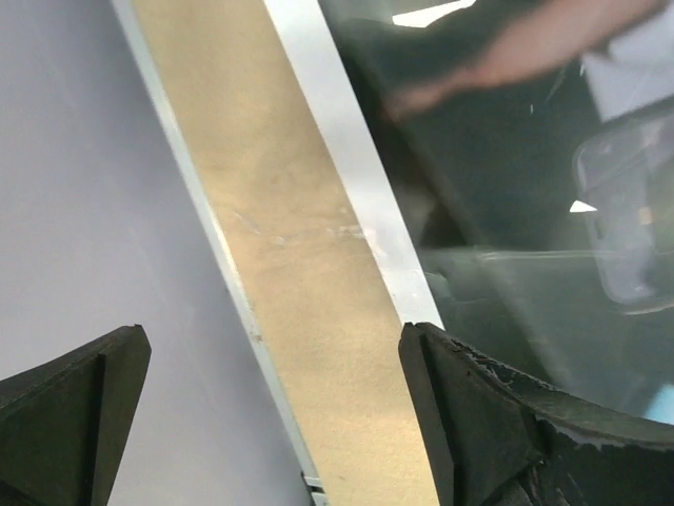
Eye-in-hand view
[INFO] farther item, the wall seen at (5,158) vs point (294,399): point (294,399)
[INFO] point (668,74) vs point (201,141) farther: point (201,141)
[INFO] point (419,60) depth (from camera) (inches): 5.8
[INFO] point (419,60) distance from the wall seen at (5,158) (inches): 6.2
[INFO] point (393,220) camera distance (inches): 6.9
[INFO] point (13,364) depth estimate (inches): 6.5
